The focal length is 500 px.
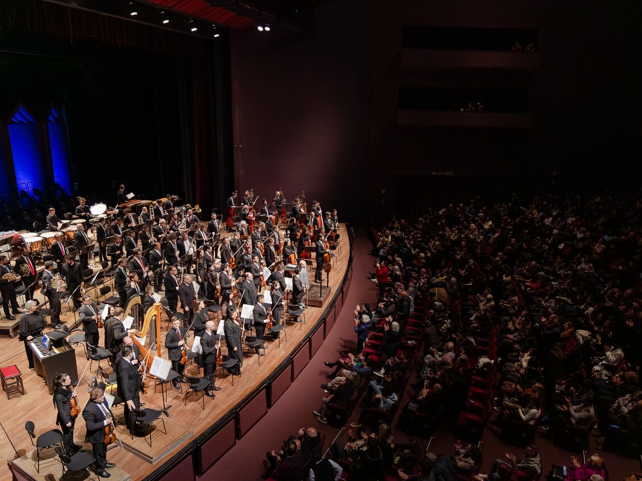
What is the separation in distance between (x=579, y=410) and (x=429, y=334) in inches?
110

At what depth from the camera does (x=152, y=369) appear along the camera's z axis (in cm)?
709

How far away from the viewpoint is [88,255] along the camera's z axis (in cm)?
1324

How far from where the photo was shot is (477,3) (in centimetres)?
1969

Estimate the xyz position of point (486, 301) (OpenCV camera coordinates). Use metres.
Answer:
(3.52, 1.31, 10.64)

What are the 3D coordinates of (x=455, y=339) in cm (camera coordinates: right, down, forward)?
(247, 182, 919)

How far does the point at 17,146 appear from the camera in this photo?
18578 mm

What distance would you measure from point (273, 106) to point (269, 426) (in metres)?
15.3

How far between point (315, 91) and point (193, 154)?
5785 mm

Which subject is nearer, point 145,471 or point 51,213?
point 145,471

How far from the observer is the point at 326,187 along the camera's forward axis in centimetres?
2189

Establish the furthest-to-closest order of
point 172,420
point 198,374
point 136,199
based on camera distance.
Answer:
point 136,199, point 198,374, point 172,420

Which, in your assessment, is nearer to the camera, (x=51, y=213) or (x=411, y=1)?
(x=51, y=213)

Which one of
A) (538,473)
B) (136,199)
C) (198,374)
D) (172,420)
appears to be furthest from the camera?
(136,199)

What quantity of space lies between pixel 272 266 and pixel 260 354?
292 cm

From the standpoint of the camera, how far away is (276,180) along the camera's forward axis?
21.8m

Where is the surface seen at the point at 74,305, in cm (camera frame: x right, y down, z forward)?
(-556, 146, 1130)

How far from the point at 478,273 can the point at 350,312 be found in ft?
11.4

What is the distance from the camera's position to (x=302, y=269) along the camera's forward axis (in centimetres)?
1149

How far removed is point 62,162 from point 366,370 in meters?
17.2

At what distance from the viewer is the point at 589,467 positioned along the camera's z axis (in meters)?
6.39

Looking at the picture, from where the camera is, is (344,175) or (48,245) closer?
(48,245)

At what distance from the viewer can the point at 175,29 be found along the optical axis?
16410 mm
